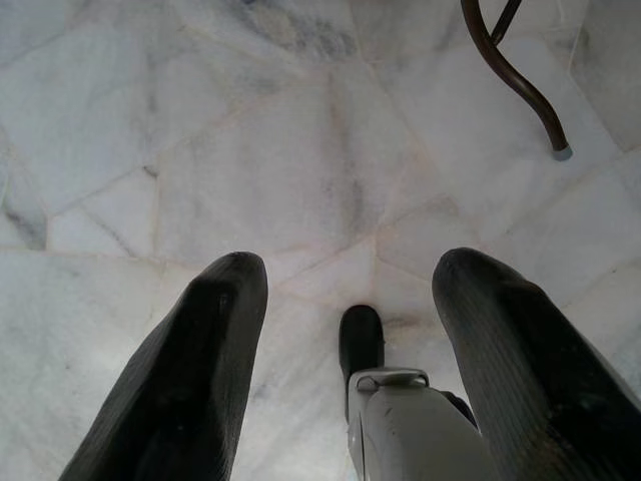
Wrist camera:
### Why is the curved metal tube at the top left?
The curved metal tube is at the top right, not the top left.

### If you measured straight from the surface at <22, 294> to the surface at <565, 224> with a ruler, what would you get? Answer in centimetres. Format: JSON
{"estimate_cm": 94.3}

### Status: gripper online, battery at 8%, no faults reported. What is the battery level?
8%

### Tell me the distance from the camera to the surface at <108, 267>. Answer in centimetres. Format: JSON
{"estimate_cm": 70.9}

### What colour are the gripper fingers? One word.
Black

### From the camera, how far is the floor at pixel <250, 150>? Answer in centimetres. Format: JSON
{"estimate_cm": 72.7}

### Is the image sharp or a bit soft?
A bit soft

